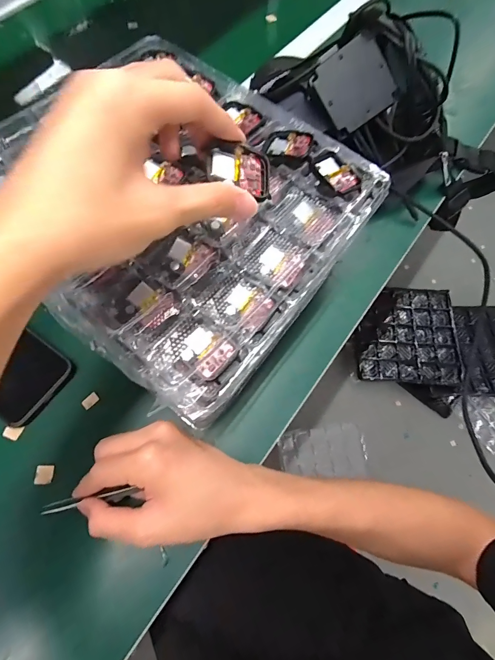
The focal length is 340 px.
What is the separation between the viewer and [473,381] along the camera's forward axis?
1013mm

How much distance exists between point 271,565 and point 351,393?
739mm

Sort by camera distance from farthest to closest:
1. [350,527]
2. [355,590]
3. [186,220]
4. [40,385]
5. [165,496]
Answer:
[355,590] → [40,385] → [350,527] → [165,496] → [186,220]

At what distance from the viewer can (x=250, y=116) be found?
32.3cm

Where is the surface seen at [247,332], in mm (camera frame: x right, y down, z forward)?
(0, 2, 261)

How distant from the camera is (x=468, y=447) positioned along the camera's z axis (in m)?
0.99

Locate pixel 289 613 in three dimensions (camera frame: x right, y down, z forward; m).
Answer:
(0.044, 0.297, 0.358)

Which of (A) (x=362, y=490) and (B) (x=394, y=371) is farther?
(B) (x=394, y=371)

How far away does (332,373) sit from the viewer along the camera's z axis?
3.487ft

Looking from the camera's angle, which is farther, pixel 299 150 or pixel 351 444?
pixel 351 444

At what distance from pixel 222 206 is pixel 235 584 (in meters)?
0.38

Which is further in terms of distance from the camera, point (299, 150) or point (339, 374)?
point (339, 374)

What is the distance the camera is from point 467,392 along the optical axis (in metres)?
1.01

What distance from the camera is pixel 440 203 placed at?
0.45 meters

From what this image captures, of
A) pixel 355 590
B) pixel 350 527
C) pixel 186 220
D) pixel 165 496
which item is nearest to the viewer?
pixel 186 220

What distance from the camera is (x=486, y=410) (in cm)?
104.7

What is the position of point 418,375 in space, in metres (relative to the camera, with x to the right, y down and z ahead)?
(0.515, 0.138, 1.028)

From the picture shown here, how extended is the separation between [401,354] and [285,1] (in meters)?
1.20

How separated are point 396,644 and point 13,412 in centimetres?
44.7

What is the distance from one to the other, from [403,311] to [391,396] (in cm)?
28.2

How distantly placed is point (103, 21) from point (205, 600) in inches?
42.43

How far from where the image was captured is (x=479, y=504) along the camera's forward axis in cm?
96.4

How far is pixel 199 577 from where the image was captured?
0.36 meters
